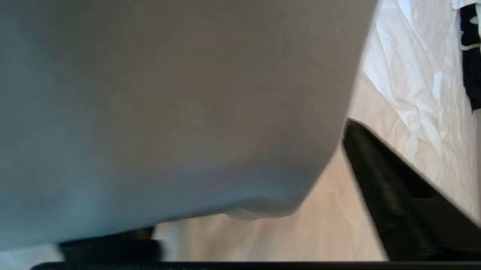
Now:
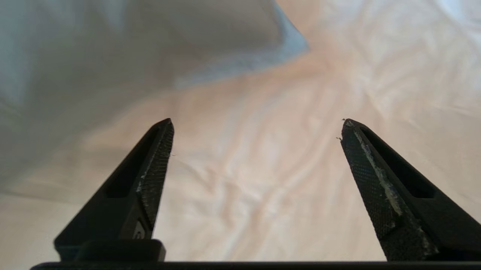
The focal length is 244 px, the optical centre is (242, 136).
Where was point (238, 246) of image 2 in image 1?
out of view
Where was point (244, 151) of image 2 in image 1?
out of view
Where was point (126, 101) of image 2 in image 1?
out of view
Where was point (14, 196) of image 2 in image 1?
out of view
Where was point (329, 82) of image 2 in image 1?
[307, 215]
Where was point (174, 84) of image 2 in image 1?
out of view
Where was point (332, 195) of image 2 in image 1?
out of view
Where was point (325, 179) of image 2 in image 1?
out of view
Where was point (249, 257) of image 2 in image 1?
out of view
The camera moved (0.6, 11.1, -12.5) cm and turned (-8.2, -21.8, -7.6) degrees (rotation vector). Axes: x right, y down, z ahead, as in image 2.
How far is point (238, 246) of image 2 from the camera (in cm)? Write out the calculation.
In image 1: out of view, so can't triangulate
Depth by eye ≈ 28.6 cm
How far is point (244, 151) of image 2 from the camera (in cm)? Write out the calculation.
In image 1: out of view, so can't triangulate
Depth by eye ≈ 26.6 cm
